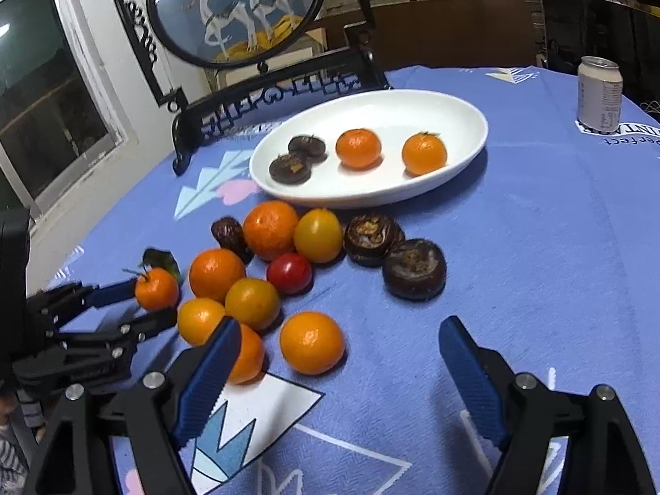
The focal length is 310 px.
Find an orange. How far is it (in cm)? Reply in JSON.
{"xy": [312, 342], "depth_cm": 15.1}
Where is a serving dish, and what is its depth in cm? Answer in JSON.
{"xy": [463, 121], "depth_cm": 30.2}
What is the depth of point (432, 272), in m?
0.175
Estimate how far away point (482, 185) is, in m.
0.248
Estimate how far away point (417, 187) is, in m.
0.220
